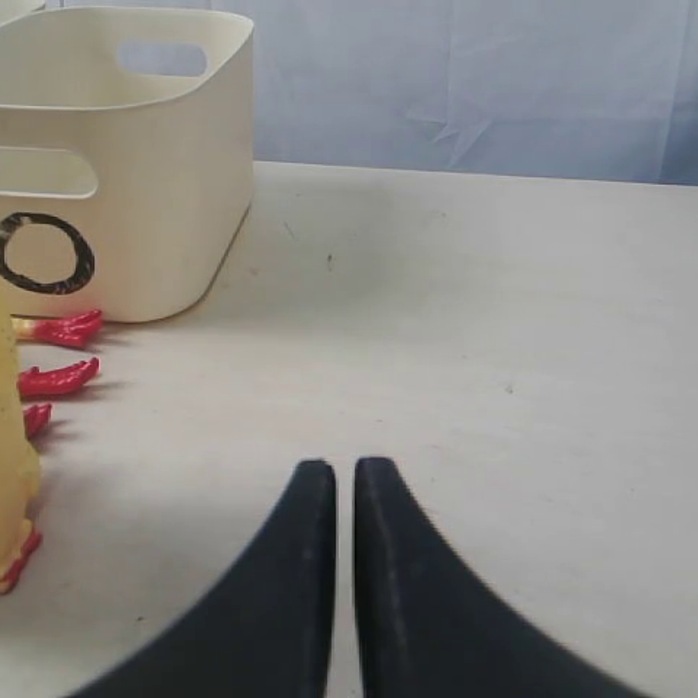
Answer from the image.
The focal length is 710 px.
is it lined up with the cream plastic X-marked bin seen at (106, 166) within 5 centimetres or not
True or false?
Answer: False.
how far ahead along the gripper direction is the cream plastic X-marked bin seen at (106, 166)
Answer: Roughly 27.9 centimetres ahead of the tips.
